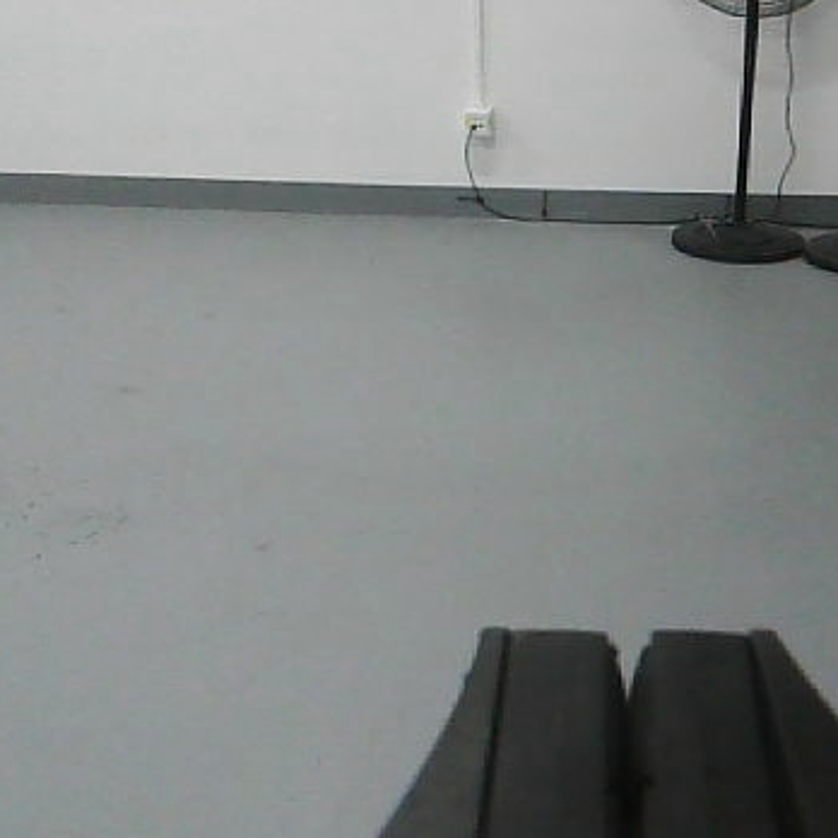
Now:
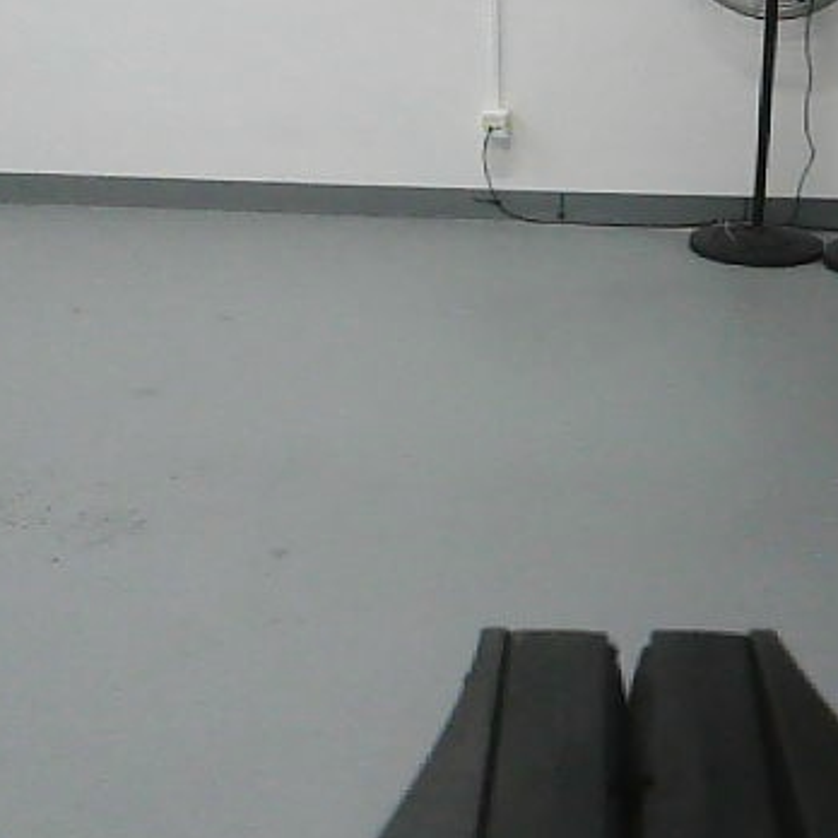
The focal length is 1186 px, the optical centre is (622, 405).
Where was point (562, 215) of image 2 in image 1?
[545, 213]
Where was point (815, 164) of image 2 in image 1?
[795, 162]
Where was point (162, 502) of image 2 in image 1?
[145, 498]
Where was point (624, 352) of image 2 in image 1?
[607, 348]
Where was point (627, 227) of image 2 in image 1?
[610, 224]
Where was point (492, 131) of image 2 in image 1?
[474, 129]
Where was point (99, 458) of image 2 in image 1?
[82, 455]
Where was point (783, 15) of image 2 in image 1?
[764, 13]
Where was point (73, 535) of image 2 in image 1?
[56, 532]
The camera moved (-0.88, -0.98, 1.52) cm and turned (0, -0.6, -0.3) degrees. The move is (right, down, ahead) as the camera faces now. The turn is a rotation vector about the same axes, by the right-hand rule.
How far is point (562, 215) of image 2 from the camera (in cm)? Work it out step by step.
Match in image 1: (545, 213)
Lens distortion: small
Without the rotation = (545, 213) rotated by (0, 0.6, 0.3) degrees = (558, 213)
Disparity in x = 558 - 562 = -4 px, too small to triangulate
Depth: about 382.0 cm
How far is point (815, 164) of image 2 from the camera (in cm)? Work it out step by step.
Match in image 1: (795, 162)
Lens distortion: small
Without the rotation = (795, 162) rotated by (0, 0.6, 0.3) degrees = (809, 163)
Disparity in x = 809 - 815 = -6 px, too small to triangulate
Depth: about 372.8 cm
